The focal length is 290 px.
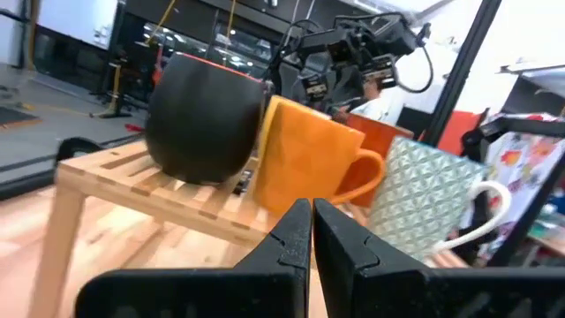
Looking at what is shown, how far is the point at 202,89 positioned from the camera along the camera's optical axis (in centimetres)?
23.3

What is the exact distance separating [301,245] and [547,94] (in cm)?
500.0

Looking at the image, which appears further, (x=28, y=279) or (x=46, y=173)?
(x=46, y=173)

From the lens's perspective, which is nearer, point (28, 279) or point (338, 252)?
point (338, 252)

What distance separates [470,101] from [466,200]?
4.561 m

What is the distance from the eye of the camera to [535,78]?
3642 millimetres

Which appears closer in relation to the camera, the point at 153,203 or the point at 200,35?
the point at 153,203

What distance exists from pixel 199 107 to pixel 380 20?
0.482 metres

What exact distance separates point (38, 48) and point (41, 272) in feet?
21.022

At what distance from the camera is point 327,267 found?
0.081m

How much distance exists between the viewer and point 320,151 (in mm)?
245

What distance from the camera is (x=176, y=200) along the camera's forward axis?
226mm

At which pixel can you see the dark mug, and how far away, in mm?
(203,115), 238 mm

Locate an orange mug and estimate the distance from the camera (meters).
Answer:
[308,159], 0.247 meters

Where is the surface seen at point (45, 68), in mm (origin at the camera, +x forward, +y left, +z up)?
(4891, 4150, 1608)

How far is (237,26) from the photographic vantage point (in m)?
4.542

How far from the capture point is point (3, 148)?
2735 millimetres

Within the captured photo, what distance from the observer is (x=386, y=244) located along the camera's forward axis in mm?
69

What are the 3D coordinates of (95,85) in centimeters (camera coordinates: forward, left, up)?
(502.4, 336.2, 135.1)
